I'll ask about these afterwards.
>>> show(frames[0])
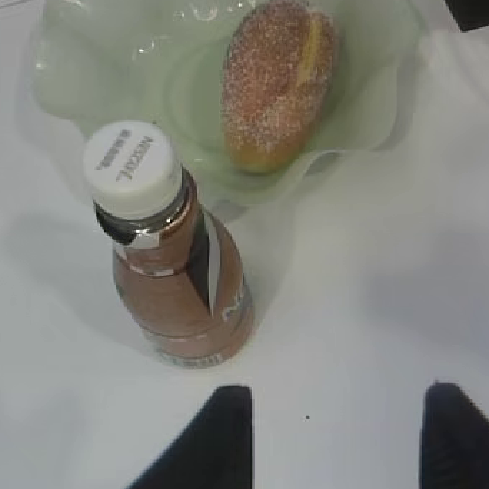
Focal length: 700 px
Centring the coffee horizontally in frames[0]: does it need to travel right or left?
right
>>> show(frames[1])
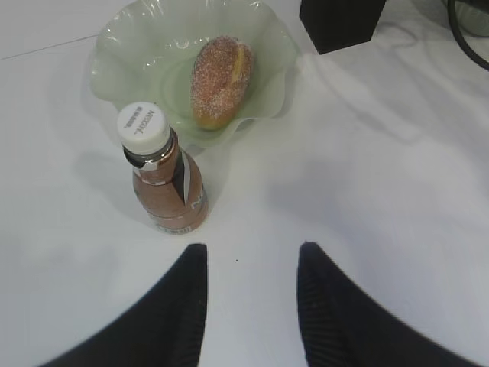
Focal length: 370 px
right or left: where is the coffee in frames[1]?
left
